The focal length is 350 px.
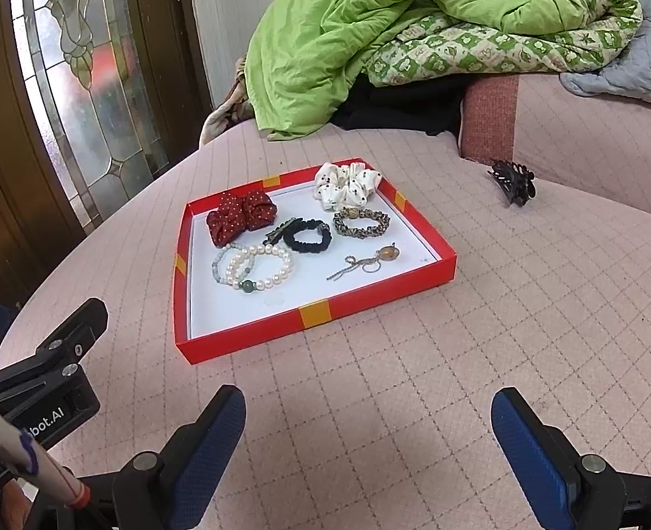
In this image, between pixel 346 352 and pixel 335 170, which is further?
pixel 335 170

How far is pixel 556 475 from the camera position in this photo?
0.183 feet

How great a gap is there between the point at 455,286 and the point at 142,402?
1.038 feet

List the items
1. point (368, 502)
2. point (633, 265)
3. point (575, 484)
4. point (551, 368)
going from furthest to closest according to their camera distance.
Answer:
point (633, 265) → point (551, 368) → point (368, 502) → point (575, 484)

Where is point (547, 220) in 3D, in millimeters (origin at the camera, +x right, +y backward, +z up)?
(293, -395, 65)

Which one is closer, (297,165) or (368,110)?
(297,165)

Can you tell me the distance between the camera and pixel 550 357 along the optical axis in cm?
24.8

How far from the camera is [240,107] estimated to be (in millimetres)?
792

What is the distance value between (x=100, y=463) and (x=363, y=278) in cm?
30.6

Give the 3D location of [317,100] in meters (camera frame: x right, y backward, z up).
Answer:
(-0.023, -0.621, 0.318)

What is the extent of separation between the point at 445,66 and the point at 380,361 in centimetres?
53.0

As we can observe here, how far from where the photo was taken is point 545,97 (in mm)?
459

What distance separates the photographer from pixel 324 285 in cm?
33.7

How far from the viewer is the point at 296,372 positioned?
0.897 feet

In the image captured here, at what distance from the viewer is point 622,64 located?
1.161 feet

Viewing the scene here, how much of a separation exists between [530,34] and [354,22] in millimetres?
331

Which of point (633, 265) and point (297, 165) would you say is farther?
point (297, 165)

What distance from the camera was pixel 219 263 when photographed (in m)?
0.390

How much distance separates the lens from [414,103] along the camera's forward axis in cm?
61.9

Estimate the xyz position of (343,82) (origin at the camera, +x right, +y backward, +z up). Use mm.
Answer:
(27, -645, 374)

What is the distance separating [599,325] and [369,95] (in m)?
0.579

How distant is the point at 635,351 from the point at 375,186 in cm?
35.7

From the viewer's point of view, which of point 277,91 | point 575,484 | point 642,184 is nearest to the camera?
point 575,484
